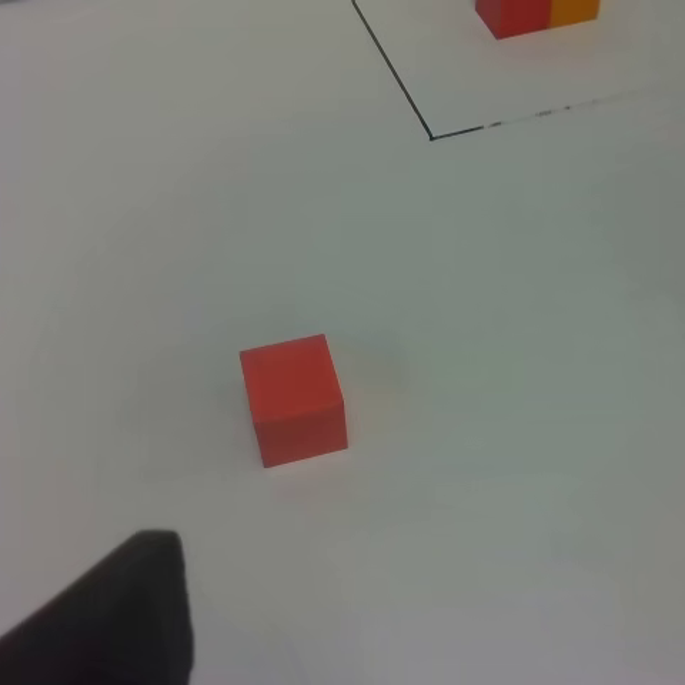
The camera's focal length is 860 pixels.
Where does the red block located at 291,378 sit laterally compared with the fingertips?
2.7in left or so.
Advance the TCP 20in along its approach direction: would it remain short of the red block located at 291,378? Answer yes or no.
no
